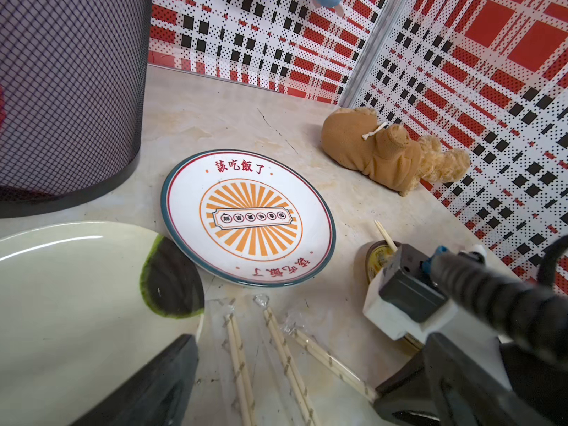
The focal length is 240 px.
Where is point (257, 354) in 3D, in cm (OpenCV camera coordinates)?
(-2.0, 10.6, 19.6)

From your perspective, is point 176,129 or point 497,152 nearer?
point 176,129

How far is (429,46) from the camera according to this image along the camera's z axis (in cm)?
60.5

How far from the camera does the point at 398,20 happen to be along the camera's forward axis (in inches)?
25.82

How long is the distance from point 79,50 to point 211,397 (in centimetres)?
23.2

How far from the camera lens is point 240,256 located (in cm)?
25.2

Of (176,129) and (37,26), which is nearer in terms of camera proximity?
(37,26)

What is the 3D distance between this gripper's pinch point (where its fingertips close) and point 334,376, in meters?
0.139

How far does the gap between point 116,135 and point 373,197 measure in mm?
391

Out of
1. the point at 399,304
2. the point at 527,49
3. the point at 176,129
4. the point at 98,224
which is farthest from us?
the point at 527,49

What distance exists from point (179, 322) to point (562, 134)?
2.408 ft

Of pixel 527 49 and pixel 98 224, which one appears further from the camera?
pixel 527 49

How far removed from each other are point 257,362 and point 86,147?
216mm

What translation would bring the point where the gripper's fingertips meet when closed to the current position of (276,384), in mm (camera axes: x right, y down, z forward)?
(-15, 74, 91)

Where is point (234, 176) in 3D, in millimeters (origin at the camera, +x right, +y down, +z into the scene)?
(-64, -45, 328)

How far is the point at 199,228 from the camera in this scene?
0.256 metres

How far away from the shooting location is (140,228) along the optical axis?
8.79 inches

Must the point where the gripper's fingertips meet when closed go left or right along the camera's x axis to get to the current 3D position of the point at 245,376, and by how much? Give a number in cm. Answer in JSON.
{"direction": "left", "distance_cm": 3.8}

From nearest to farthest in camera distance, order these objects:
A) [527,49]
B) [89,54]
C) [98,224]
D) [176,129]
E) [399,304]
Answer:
[399,304]
[89,54]
[98,224]
[176,129]
[527,49]

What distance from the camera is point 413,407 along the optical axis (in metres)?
0.172

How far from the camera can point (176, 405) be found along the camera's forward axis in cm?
9.0

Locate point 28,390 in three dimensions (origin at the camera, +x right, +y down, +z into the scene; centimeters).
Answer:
(-13.8, 9.1, 14.8)

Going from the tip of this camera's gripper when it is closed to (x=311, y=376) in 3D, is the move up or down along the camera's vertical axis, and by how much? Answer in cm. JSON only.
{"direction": "down", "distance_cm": 7.7}

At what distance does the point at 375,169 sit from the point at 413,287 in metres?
0.363

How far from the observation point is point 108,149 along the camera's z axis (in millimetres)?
235

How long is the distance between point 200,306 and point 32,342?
0.303 feet

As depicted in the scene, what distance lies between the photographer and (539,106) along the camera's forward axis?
0.454 meters
